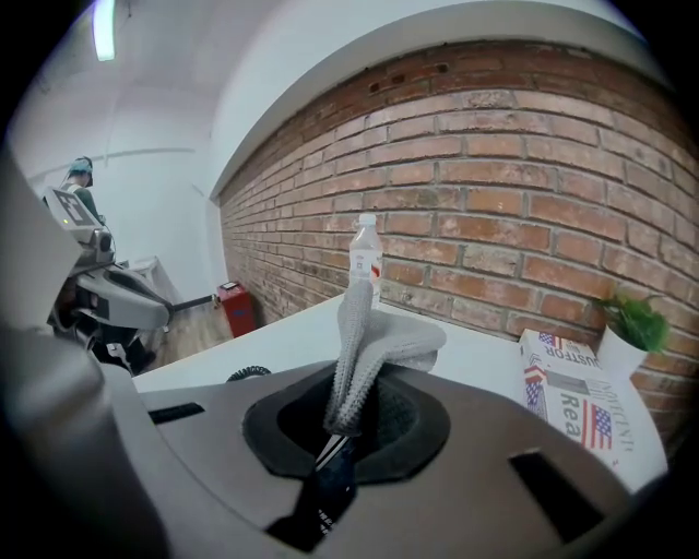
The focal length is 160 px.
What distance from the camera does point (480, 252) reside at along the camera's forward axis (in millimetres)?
283

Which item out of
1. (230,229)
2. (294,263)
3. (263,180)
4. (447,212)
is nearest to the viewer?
(447,212)

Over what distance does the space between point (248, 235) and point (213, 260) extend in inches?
55.34

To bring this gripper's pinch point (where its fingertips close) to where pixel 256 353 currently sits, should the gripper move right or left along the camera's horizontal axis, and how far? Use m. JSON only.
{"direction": "left", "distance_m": 0.161}

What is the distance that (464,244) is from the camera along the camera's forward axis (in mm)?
299

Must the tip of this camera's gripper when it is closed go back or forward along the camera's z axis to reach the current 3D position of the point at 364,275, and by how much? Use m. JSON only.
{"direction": "forward", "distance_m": 0.207}

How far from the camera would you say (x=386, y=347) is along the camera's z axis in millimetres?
90

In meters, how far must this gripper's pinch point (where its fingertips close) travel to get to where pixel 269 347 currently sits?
0.230

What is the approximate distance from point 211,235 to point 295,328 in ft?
7.876

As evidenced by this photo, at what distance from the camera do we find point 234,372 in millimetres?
204

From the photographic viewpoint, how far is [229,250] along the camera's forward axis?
160.9 centimetres

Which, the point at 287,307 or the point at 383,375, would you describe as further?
the point at 287,307

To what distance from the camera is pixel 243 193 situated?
1.050 meters

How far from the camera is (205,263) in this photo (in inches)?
72.30

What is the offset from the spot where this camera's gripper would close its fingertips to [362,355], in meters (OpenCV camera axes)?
(0.013, -0.011, -0.020)

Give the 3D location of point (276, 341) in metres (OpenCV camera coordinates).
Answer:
(-0.144, 0.119, 0.290)

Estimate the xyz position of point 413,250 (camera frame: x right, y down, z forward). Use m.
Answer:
(0.145, -0.067, 0.374)

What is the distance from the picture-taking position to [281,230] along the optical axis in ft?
2.459

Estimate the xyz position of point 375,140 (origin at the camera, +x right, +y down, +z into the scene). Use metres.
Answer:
(0.062, -0.369, 0.361)

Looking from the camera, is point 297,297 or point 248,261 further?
point 248,261

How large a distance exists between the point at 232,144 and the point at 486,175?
1.287m

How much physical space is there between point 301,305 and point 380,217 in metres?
0.545

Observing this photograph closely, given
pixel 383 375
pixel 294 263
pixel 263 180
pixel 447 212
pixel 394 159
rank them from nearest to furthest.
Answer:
pixel 383 375, pixel 447 212, pixel 394 159, pixel 294 263, pixel 263 180

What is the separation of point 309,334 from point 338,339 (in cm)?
5.9

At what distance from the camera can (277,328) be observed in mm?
332

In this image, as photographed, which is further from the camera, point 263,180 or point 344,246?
point 263,180

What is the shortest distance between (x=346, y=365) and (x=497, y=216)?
1.200 feet
